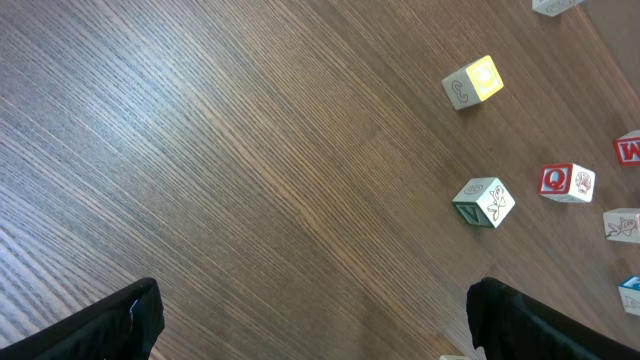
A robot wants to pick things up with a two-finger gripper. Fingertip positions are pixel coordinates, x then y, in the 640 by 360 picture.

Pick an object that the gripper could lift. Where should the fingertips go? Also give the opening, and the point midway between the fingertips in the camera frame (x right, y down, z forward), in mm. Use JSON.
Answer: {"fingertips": [[553, 221], [561, 150]], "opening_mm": 72, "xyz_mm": [233, 4, 316]}

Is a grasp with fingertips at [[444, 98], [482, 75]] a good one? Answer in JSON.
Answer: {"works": true}

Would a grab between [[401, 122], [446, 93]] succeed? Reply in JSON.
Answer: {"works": false, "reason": "misses"}

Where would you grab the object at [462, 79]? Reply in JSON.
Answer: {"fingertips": [[445, 53], [480, 119]]}

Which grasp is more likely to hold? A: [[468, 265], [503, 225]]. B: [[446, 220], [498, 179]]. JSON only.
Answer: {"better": "B", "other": "misses"}

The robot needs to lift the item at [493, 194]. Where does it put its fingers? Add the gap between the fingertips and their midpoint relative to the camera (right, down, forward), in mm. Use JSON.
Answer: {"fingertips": [[476, 244], [481, 162]], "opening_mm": 72, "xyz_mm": [139, 19, 284]}

